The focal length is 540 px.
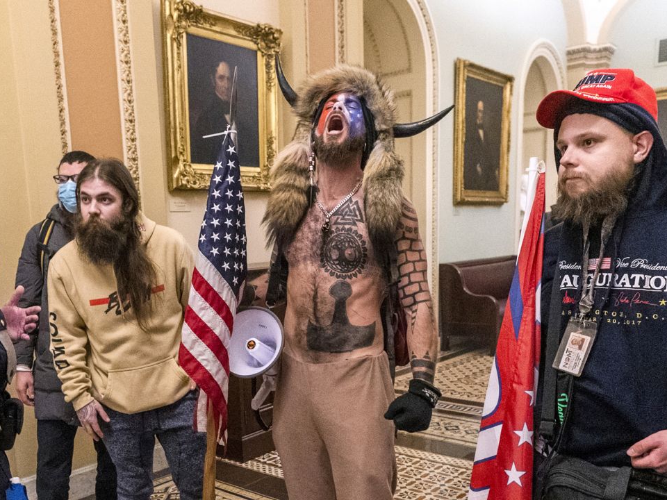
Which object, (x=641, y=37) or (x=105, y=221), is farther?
(x=641, y=37)

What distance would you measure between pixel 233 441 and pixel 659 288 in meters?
3.28

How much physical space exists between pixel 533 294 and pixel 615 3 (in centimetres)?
1074

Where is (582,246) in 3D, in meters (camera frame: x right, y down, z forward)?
(0.76, -0.01, 1.63)

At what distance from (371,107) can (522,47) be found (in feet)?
25.9

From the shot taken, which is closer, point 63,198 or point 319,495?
point 319,495

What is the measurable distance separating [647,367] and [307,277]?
1154mm

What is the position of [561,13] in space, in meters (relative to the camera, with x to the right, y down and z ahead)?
(4.24, -4.39, 9.90)

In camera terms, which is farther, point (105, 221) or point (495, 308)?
point (495, 308)

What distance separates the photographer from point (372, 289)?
203cm

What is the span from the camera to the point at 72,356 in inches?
91.8

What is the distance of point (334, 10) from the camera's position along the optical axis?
5078 millimetres

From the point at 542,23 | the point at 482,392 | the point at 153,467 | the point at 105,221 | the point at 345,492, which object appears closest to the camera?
the point at 345,492

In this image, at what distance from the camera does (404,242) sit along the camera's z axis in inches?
79.3

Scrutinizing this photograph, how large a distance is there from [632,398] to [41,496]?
268 centimetres

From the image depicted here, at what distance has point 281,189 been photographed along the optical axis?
211cm

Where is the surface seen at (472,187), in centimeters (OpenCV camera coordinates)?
(206, -93, 796)

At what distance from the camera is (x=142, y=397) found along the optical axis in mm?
2322

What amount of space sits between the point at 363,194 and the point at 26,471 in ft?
9.03

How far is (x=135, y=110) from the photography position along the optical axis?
12.3 ft

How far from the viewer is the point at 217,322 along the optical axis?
2133 mm

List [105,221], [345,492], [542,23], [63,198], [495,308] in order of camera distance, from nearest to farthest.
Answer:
[345,492] → [105,221] → [63,198] → [495,308] → [542,23]

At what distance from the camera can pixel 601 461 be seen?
1.48m
